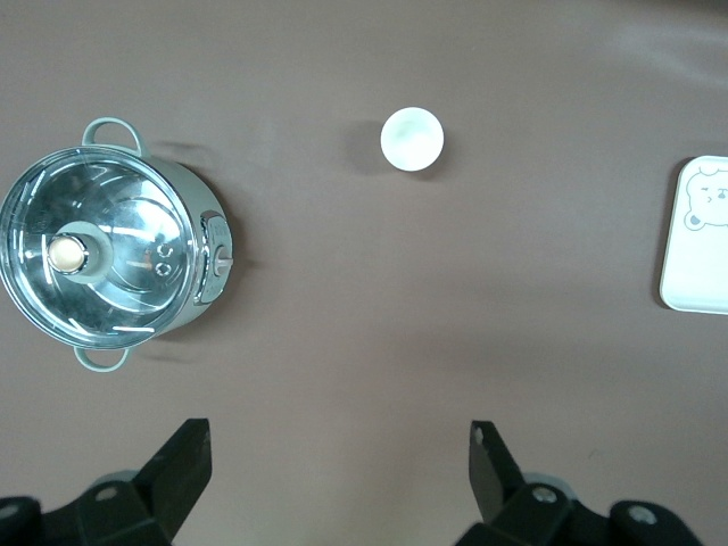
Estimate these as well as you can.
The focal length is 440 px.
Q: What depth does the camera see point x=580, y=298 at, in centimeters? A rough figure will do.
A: Roughly 65 cm.
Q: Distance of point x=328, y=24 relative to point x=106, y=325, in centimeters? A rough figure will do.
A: Roughly 50 cm.
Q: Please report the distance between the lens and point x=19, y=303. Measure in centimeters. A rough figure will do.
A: Roughly 53 cm.
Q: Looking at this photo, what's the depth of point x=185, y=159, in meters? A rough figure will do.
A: Roughly 0.63 m.
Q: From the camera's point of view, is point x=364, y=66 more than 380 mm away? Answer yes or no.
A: Yes.
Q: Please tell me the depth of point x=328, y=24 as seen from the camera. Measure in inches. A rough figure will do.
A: Roughly 24 in.
